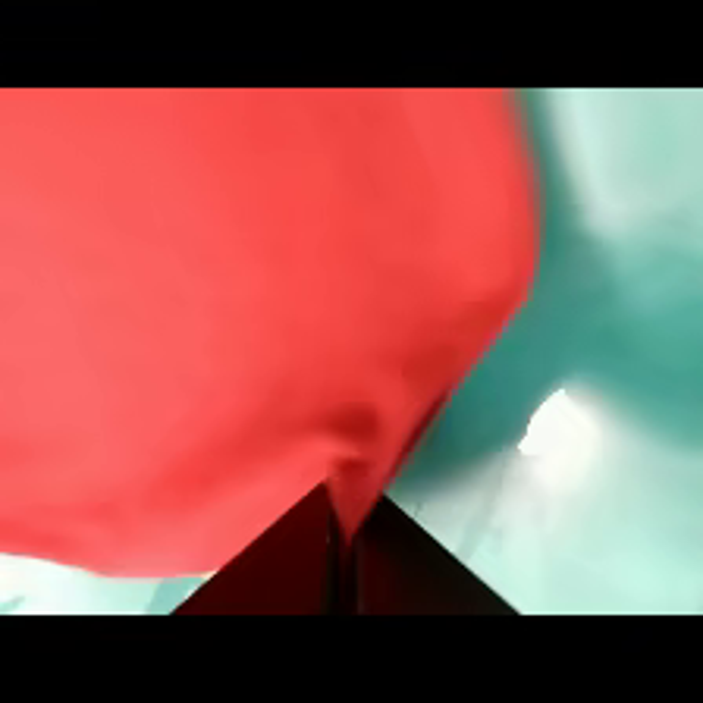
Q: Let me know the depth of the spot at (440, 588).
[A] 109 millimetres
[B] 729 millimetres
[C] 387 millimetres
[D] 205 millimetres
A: [A]
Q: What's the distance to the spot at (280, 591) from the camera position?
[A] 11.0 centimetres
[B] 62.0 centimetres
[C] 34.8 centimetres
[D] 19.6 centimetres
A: [A]
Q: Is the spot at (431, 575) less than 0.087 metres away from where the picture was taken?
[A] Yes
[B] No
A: [B]
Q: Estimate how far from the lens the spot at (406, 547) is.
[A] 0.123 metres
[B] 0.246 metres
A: [A]
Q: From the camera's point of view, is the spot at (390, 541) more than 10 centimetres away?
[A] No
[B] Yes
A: [B]
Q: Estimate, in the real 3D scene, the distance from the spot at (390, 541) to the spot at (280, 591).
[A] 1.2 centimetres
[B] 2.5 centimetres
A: [B]
